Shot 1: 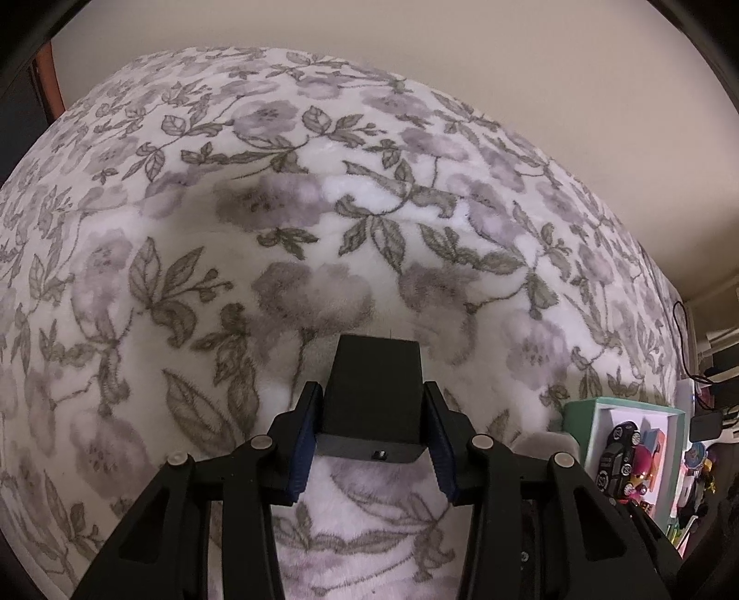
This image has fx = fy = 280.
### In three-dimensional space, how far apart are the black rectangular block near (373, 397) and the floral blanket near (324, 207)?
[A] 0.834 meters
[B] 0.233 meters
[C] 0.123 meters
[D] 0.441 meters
[C]

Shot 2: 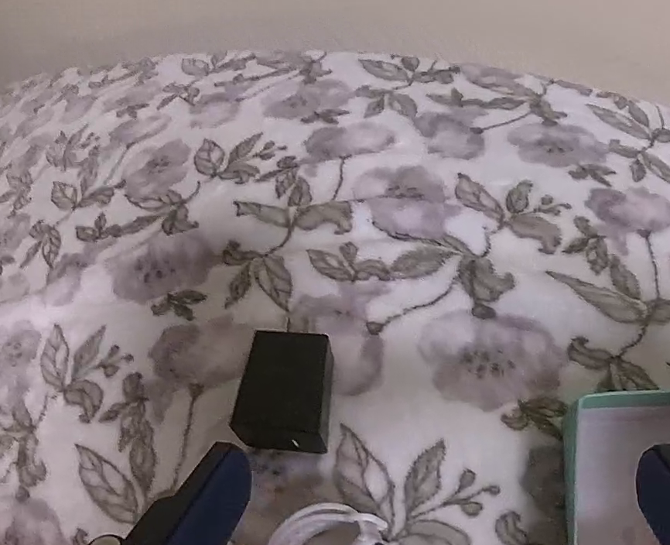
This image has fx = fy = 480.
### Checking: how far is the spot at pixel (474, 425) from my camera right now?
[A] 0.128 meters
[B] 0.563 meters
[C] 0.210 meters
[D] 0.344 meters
[C]

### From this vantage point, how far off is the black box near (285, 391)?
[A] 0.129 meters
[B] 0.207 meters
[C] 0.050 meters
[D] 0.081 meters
[B]

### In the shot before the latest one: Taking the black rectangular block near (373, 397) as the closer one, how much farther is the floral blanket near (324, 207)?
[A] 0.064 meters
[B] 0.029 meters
[A]

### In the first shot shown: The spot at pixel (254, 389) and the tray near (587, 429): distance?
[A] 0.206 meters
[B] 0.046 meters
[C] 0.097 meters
[A]

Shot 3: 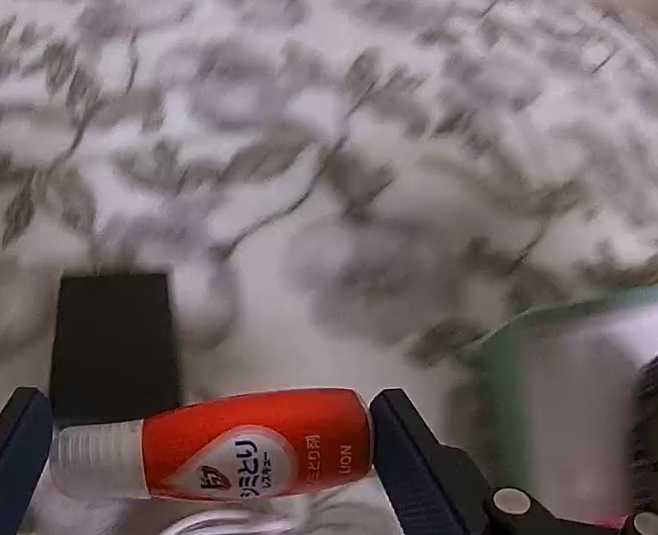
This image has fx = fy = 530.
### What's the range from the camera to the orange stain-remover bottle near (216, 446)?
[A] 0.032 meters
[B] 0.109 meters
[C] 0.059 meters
[B]

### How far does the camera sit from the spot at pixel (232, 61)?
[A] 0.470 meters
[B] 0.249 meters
[B]

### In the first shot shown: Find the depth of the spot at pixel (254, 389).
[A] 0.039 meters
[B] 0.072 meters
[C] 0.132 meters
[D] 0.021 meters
[C]

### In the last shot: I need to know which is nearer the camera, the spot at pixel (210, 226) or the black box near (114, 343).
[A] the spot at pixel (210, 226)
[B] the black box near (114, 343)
[B]

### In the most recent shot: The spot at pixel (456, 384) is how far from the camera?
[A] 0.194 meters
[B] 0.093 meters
[A]

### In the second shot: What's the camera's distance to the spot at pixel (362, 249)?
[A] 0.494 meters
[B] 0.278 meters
[B]

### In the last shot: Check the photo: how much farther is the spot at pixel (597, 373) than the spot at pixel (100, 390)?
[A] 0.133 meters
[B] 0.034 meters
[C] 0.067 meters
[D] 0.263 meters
[C]

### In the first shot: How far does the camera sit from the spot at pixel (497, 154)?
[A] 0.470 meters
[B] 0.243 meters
[B]

